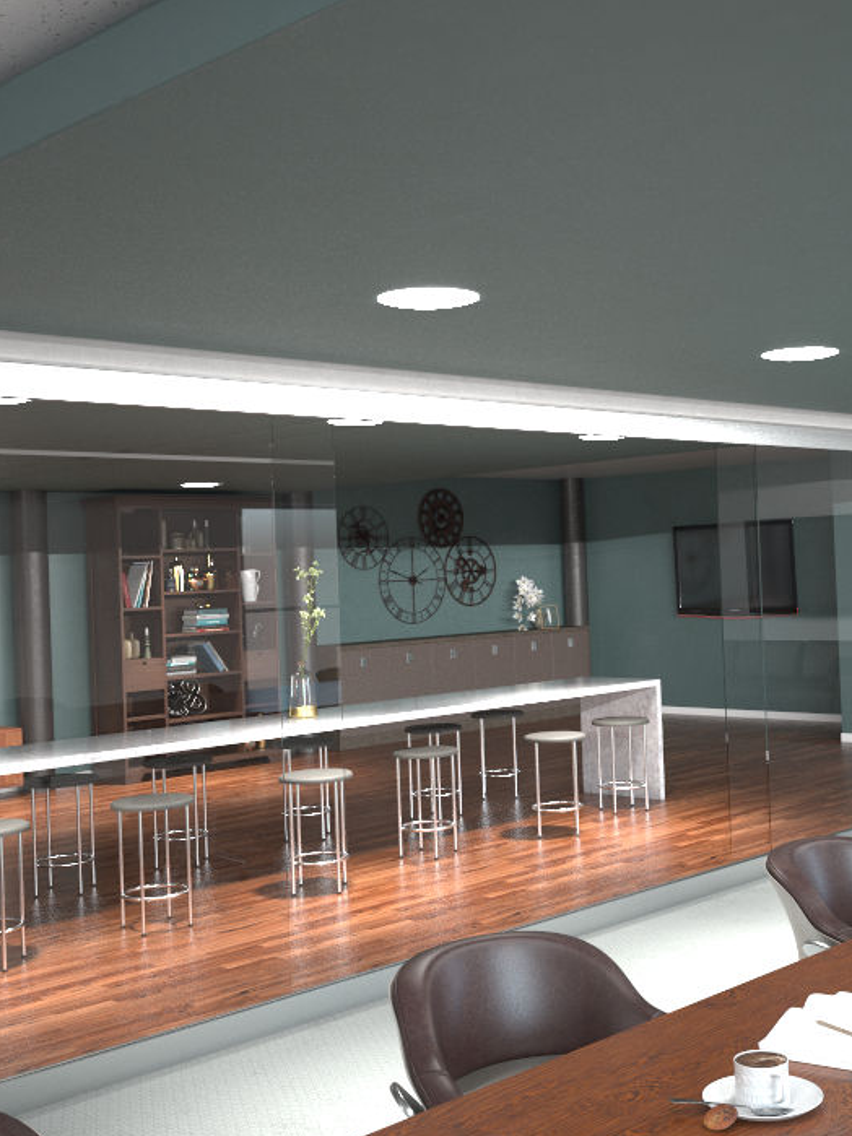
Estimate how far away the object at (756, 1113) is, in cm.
171.7
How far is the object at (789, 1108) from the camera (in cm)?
175.3
